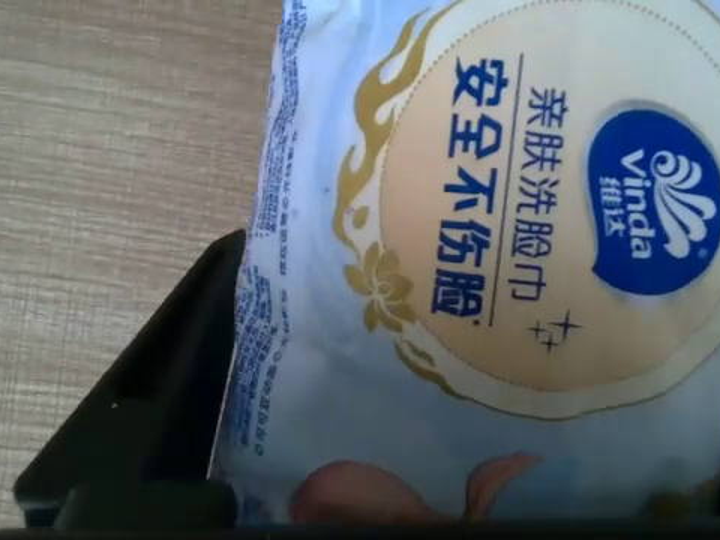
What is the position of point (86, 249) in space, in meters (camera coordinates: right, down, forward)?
(-0.084, -0.006, 0.153)

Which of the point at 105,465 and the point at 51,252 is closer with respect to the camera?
the point at 105,465

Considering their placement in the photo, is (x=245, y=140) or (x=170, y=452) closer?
(x=170, y=452)

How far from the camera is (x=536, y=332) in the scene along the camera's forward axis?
0.205ft

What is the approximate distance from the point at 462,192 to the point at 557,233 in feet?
0.043

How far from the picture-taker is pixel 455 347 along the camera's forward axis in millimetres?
63

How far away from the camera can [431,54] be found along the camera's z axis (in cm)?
6.2

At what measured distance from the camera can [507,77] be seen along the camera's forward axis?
61mm

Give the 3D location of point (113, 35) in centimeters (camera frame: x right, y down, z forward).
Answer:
(-7.6, -7.2, 15.2)

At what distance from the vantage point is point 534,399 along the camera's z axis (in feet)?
0.207

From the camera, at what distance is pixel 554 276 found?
0.203 feet

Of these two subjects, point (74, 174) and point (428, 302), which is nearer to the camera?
point (428, 302)

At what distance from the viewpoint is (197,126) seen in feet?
0.498

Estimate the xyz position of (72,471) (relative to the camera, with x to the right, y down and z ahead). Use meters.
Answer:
(-0.037, 0.026, 0.065)

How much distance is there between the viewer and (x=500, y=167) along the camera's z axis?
0.206 ft

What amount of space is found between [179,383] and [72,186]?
0.343 feet

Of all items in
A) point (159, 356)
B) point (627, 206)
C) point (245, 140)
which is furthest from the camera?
point (245, 140)

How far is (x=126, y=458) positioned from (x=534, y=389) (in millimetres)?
55

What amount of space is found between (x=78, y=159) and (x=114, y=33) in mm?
40

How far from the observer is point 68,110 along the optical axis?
15.2 cm

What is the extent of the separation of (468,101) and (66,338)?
0.146 metres

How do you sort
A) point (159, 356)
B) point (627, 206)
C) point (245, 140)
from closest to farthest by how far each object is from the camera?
point (627, 206), point (159, 356), point (245, 140)
